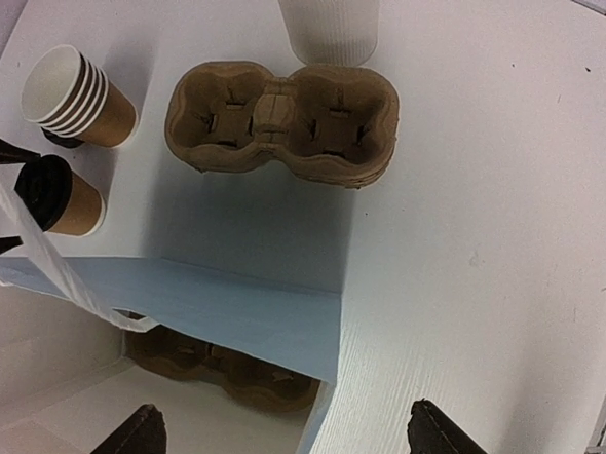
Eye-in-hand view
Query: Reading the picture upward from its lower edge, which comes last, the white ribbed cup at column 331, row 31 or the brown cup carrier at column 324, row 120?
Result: the white ribbed cup
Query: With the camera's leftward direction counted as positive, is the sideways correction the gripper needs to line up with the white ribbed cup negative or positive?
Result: negative
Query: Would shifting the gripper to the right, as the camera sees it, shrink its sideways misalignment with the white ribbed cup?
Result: yes
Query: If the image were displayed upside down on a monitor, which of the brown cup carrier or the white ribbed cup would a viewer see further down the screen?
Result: the white ribbed cup
